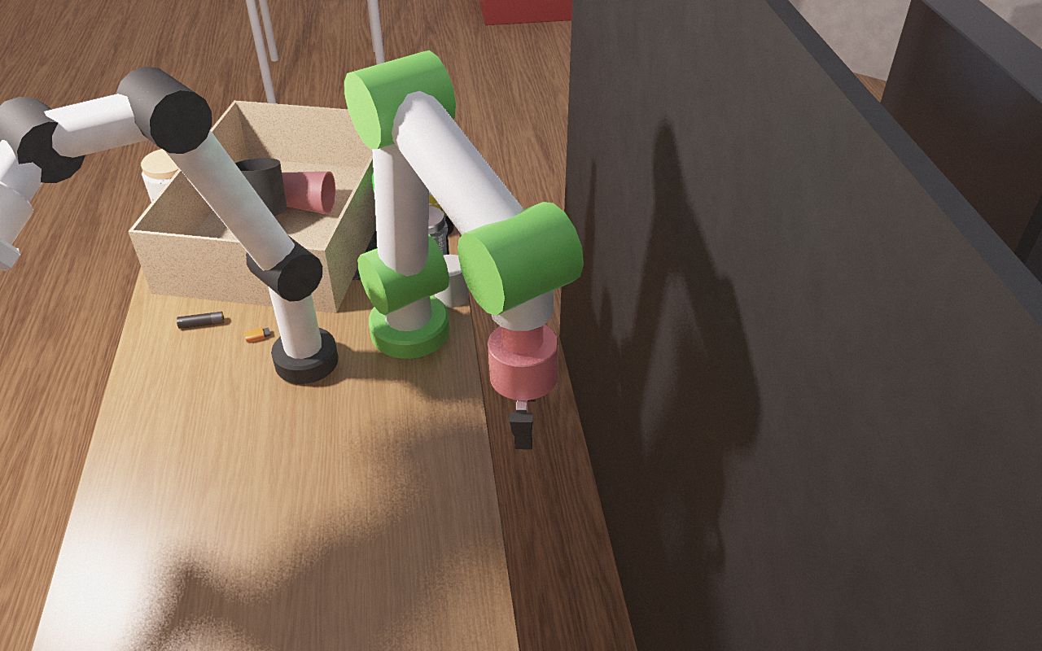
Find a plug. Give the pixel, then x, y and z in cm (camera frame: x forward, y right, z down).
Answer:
(256, 334), at (129.8, -38.7, 1.4)

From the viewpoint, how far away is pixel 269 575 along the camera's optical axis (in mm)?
1016

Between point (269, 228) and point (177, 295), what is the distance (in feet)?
1.284

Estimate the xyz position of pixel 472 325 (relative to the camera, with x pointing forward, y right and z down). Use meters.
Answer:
(1.330, -0.073, -0.001)

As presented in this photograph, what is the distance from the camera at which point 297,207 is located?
151.7 cm

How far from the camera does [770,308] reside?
0.814m

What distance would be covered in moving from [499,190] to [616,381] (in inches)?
27.42

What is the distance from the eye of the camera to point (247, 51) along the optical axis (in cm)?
335.4

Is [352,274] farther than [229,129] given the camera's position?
No

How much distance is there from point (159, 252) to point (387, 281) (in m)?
0.388

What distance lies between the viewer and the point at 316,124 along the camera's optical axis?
1596 mm

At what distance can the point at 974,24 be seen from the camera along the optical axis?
7.357ft

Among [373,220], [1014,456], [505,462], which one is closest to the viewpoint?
[1014,456]

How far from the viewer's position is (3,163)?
89.7 cm

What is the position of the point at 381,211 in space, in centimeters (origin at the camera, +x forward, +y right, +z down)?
(111.8, -17.6, -14.4)

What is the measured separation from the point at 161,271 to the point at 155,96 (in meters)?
0.517

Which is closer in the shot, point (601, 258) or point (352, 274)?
point (352, 274)

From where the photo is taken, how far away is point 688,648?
122.5 centimetres
